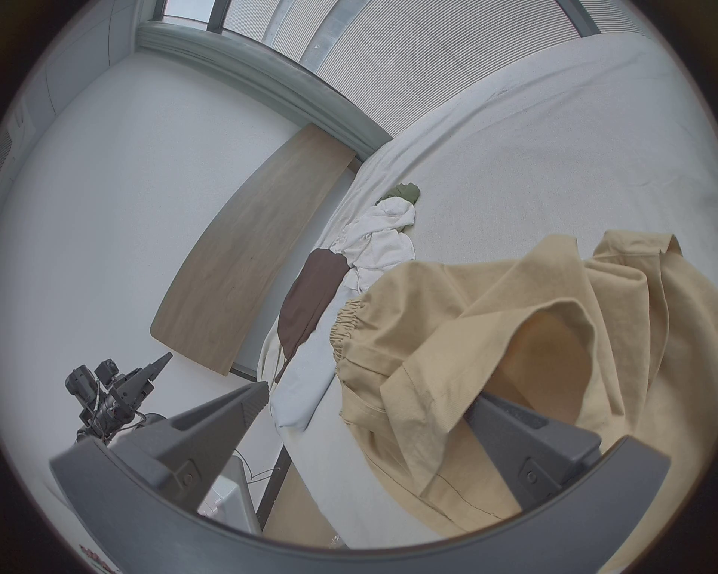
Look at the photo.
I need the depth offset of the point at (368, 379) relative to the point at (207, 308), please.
-21.4 inches
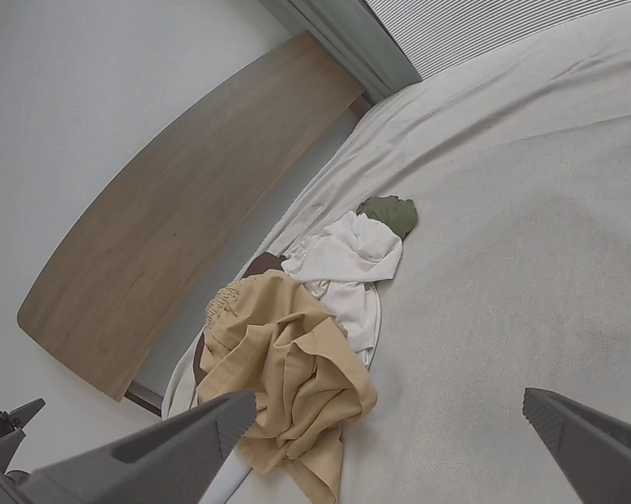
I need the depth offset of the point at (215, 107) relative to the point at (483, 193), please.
24.2 inches
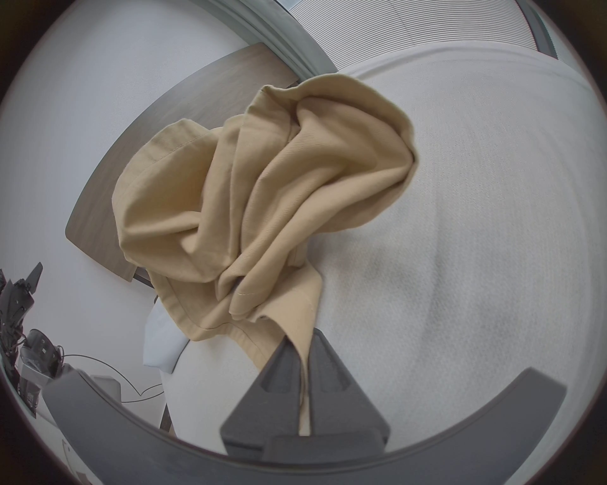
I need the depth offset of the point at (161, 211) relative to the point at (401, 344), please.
0.8 inches
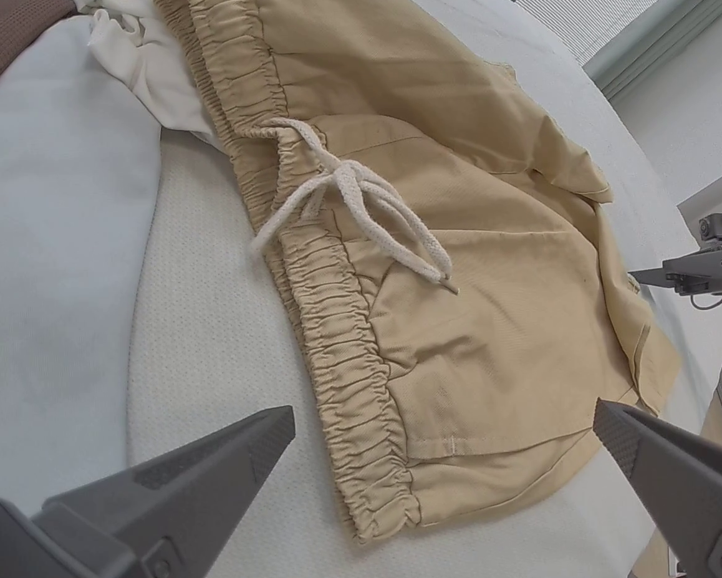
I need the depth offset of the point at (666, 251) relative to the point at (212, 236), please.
10.5 inches
